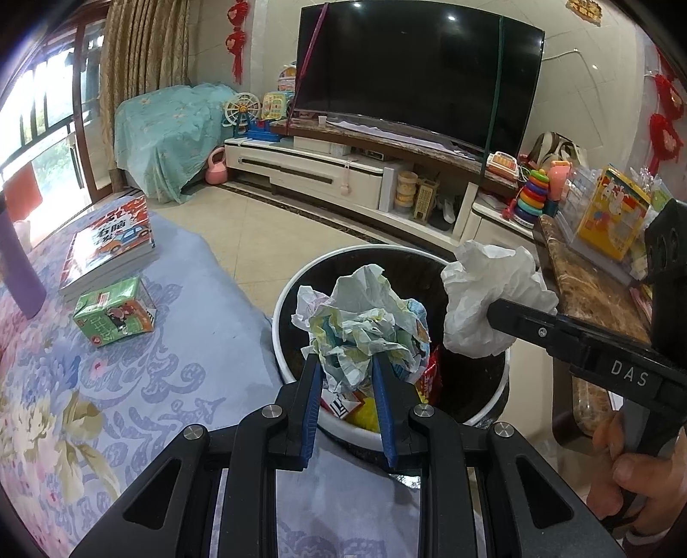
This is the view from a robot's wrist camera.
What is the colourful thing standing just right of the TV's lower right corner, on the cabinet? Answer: It's a stacking toy made of rainbow-coloured rings.
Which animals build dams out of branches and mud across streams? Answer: Beavers build dams from branches and mud.
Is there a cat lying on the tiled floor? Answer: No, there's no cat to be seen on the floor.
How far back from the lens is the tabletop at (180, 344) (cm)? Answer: 19
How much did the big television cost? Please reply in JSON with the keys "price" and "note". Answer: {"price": null, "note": "The photo can't show what the television cost."}
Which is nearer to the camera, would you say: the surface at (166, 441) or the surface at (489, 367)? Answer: surface at (166, 441)
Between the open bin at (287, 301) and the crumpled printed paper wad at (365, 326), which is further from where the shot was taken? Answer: open bin
